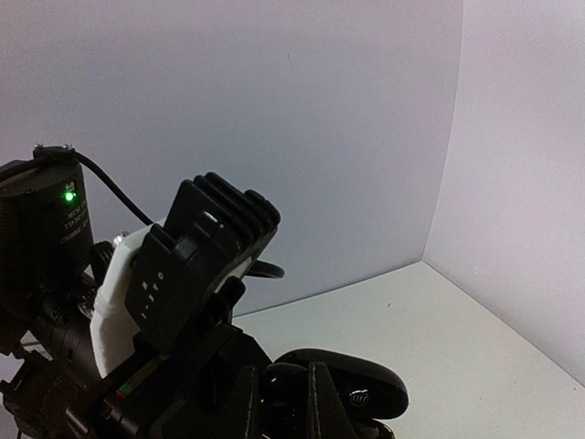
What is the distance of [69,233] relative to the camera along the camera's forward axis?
0.125m

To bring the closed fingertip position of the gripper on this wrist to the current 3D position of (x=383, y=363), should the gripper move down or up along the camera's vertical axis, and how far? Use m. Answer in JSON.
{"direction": "down", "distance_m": 0.185}

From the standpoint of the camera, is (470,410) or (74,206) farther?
(470,410)

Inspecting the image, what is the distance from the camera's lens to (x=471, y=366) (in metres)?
0.446

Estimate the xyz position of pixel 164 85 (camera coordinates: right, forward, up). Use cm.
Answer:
(-15.5, 35.3, 17.0)

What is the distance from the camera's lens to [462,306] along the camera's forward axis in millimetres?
593

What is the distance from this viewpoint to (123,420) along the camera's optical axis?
3.33 inches

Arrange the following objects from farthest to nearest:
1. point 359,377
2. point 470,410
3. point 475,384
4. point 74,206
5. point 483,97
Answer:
point 483,97 > point 475,384 > point 470,410 > point 74,206 > point 359,377

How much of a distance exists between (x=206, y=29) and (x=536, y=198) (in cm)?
62.3

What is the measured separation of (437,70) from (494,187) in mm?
263

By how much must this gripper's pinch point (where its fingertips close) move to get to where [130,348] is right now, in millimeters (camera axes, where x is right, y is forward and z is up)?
(-62, 15, 1)

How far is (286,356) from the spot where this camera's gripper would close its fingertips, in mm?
26

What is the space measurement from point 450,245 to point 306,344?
42.4 cm

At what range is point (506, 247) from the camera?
542 mm

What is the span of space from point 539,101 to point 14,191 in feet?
2.263

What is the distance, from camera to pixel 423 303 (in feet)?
2.000

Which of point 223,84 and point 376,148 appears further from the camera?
point 376,148

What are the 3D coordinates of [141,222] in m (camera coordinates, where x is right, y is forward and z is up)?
(-0.205, 0.413, -0.004)

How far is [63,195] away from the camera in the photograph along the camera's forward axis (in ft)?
0.385

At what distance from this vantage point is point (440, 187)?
0.676 metres

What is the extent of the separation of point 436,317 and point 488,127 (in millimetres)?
402

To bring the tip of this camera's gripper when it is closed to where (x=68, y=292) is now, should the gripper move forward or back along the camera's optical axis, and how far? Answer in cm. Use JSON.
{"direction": "forward", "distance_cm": 4.0}

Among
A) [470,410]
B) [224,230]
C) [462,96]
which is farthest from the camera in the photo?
[462,96]

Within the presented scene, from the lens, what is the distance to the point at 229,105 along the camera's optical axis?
1.319 ft

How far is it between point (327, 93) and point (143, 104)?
0.271 metres

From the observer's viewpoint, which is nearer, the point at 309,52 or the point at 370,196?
the point at 309,52

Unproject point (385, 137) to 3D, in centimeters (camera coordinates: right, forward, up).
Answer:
(18.1, 54.2, 15.1)
